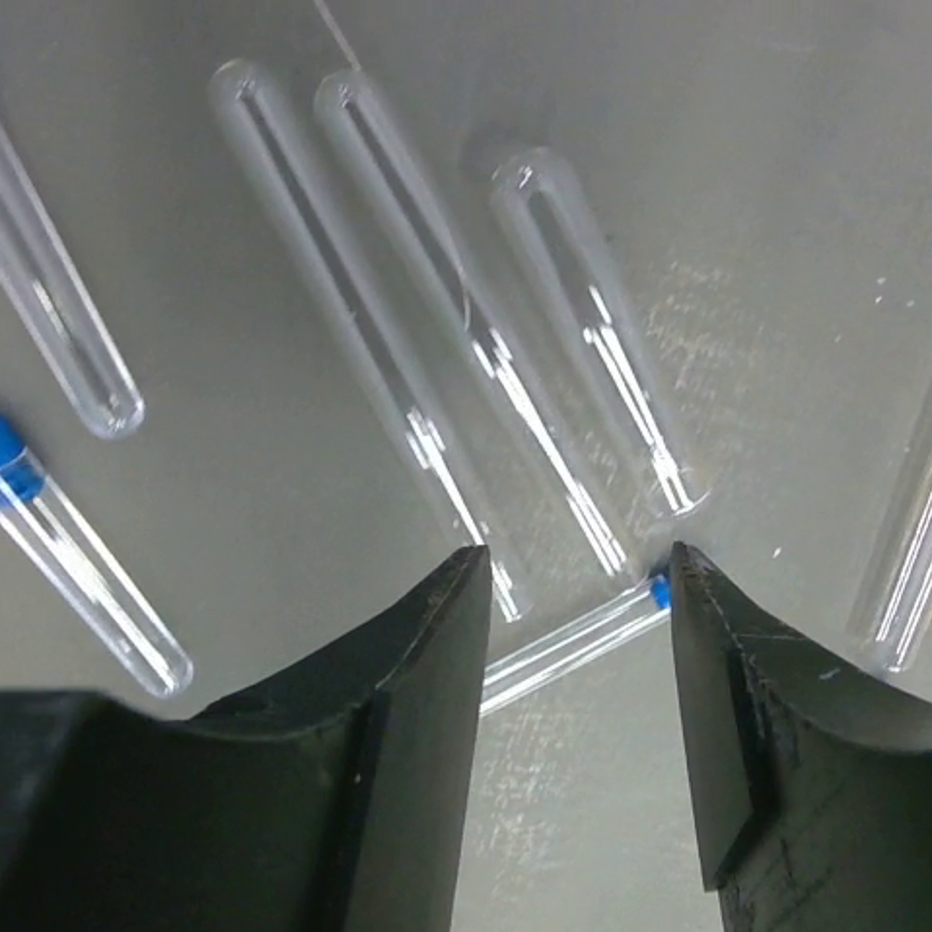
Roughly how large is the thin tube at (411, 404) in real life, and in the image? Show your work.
True size: about 15.6 cm
Edges: (228, 64), (523, 612)
Size in the image = sqrt((523 - 228)^2 + (612 - 64)^2) = 622 px
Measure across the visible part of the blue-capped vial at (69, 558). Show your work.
True size: about 1.6 cm
Edges: (47, 576), (98, 537)
Size in the image = sqrt((98 - 47)^2 + (576 - 537)^2) = 64 px
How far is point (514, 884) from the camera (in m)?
0.288
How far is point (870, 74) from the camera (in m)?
0.182
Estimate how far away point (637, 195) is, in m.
0.182
